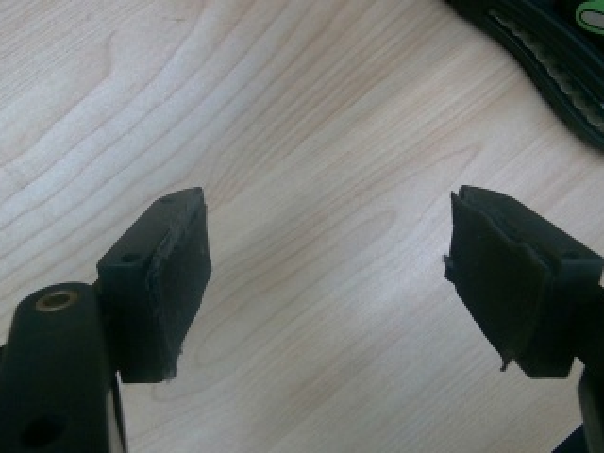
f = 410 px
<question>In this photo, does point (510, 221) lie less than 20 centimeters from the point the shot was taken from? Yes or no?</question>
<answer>Yes</answer>
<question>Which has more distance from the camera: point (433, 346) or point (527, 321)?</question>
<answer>point (433, 346)</answer>
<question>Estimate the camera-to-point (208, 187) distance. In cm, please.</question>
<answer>17.0</answer>
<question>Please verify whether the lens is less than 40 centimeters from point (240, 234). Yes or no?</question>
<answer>Yes</answer>
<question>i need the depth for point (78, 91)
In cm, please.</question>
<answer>16.7</answer>
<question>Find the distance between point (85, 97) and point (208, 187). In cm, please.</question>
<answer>6.3</answer>
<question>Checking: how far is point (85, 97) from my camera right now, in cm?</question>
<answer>16.7</answer>
